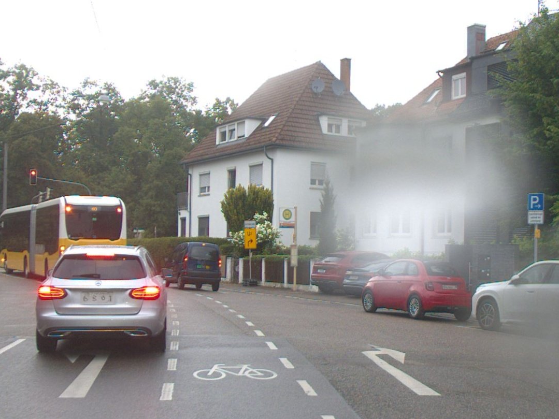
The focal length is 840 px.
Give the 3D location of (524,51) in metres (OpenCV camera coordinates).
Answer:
(7.36, -4.52, 24.96)

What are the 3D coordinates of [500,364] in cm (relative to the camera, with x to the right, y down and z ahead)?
(285, 191, 1061)

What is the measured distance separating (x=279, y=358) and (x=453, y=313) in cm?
1233

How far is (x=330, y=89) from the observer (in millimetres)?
53970

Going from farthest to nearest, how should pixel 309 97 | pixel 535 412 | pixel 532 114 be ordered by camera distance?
pixel 309 97 > pixel 532 114 > pixel 535 412

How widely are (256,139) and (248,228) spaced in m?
13.2

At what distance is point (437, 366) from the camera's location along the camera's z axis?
33.6ft

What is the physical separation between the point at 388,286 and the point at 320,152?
2904 cm

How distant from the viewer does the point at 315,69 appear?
54.1 meters

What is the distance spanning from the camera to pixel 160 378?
354 inches

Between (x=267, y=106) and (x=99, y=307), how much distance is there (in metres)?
44.9

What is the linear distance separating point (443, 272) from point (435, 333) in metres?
6.54

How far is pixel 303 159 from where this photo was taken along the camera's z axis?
50641mm

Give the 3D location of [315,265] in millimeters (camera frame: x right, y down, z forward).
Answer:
(1429, 2135, 33120)

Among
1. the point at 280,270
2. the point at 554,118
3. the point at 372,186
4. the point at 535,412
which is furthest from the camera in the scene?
the point at 372,186

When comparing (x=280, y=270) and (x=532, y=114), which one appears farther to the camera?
(x=280, y=270)

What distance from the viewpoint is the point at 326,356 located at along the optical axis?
10.8m

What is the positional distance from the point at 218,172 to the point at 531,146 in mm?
33978

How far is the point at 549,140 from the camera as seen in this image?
23.8m

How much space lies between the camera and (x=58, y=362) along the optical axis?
33.6 ft

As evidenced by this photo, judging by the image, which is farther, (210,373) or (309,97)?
(309,97)

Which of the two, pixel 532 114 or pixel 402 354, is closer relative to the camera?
pixel 402 354

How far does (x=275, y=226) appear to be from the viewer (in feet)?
136
